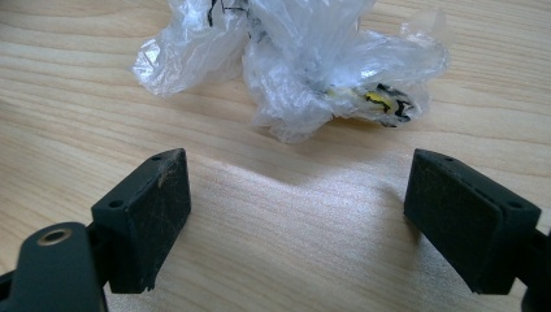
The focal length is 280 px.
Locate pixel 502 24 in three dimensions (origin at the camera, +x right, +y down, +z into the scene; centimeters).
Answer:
(11.9, -6.9, 14.6)

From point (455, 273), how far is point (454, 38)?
4.49 inches

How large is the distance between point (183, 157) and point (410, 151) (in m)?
0.085

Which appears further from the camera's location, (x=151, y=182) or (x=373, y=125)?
(x=373, y=125)

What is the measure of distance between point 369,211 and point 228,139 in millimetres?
60

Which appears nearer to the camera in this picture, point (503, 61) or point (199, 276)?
point (199, 276)

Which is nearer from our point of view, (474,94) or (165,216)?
(165,216)

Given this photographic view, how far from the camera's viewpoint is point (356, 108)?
92mm

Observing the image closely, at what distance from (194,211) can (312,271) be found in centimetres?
4.6

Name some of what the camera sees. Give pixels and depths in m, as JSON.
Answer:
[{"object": "wad", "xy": [306, 64], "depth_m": 0.092}]

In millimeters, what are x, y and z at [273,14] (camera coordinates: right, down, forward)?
(0, -45, 90)

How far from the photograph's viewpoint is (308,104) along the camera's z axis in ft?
0.295

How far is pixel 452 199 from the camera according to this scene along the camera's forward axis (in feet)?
0.230

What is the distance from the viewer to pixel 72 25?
0.476 ft

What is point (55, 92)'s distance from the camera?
0.409 feet

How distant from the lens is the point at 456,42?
0.140 m

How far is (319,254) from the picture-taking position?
0.309 feet

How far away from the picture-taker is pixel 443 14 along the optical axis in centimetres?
15.0
